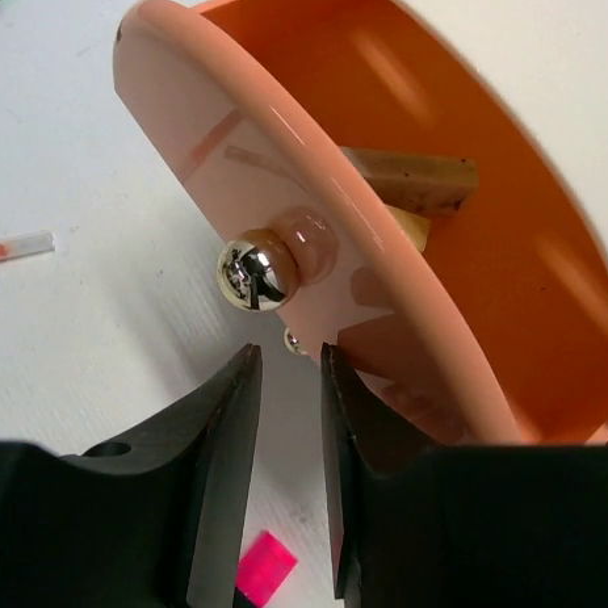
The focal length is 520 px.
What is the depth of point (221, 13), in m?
0.170
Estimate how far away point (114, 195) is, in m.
0.375
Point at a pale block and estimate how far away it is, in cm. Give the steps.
Location: (410, 183)
Edges: (405, 210), (411, 155)
Size in pixels = √((411 - 405)² + (210 - 155)²) = 55 px
True size ≈ 1.9 cm
Distance = focal length × true size / size in pixels = 520 × 1.9 / 55 = 18.0 cm
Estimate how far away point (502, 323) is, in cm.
18.3
